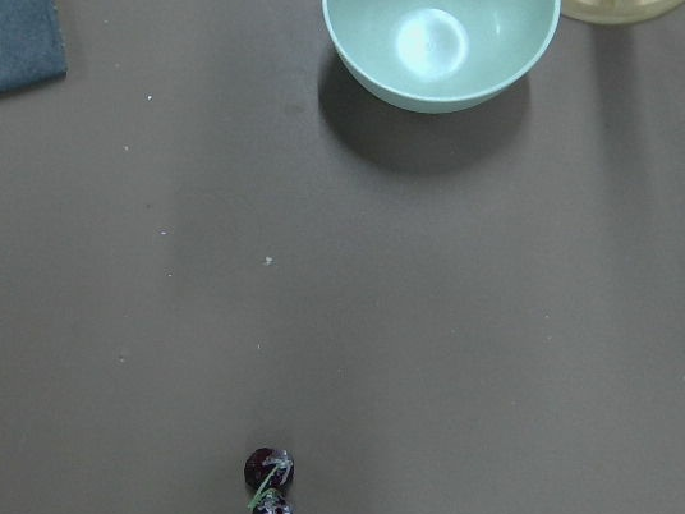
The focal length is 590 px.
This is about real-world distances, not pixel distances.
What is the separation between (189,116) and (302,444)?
0.718ft

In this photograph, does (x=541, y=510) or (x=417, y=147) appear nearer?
(x=541, y=510)

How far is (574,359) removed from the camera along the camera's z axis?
0.350m

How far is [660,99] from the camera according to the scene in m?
0.380

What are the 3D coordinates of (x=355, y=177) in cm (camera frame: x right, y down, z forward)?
(0.8, -5.1, 37.4)

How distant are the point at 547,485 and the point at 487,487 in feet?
0.109

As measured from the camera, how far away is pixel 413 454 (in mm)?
342

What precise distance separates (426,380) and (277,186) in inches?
5.90

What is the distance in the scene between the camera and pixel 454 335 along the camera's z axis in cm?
35.4

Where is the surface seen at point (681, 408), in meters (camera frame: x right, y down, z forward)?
(0.192, 0.086, 0.344)

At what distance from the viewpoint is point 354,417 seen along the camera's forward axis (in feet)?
1.136

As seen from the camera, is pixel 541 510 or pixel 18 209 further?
pixel 18 209

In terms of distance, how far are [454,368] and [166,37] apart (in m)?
0.288

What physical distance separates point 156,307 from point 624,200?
0.294m

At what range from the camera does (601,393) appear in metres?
0.347

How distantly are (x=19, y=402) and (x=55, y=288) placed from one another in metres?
0.071

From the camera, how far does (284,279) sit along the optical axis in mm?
363

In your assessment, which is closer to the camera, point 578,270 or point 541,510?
point 541,510

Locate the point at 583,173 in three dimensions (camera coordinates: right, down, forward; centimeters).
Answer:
(14.9, -5.2, 37.2)

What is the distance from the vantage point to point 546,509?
33.5cm

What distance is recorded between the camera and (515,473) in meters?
0.339
